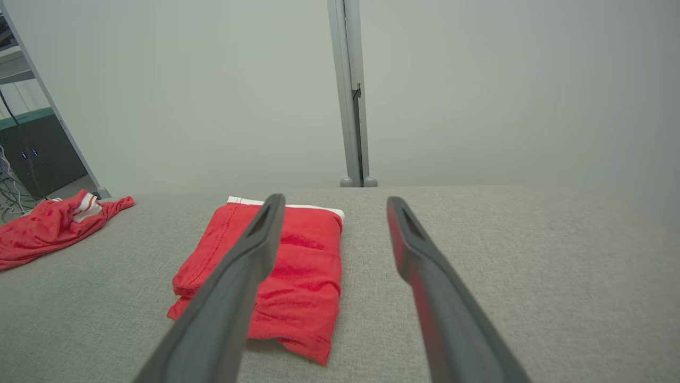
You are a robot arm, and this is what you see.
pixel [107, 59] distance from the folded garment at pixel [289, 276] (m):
0.90
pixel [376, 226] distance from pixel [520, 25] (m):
0.53
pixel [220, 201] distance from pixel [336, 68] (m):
0.41
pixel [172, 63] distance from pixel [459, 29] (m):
0.72
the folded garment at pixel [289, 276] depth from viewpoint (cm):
24
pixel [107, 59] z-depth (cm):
71
